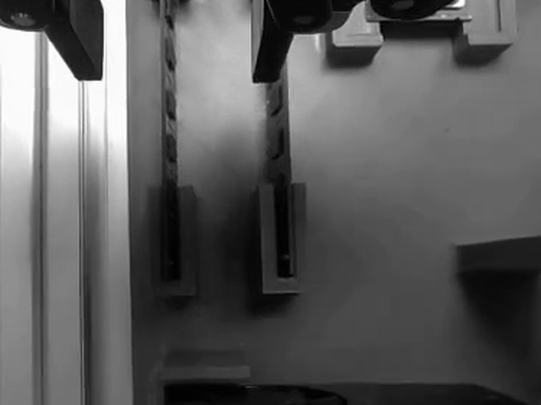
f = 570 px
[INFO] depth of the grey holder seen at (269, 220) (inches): 7.1
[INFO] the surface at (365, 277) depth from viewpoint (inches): 8.0
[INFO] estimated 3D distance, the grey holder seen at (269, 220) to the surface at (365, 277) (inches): 1.8
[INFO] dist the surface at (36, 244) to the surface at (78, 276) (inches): 0.8
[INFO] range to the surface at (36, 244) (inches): 7.8
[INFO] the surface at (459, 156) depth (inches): 8.4
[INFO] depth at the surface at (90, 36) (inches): 5.3
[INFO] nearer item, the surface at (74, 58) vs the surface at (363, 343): surface at (74, 58)
